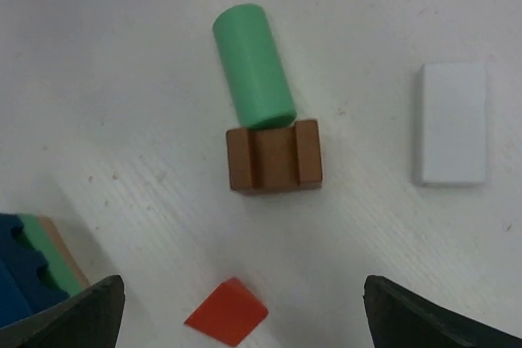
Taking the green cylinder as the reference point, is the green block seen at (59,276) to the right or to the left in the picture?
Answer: left
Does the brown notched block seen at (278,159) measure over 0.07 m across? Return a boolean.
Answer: false
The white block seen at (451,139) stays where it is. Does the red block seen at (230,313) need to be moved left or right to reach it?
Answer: right
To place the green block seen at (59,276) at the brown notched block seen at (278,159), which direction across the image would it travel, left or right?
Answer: right
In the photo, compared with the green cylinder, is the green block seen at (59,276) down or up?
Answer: down
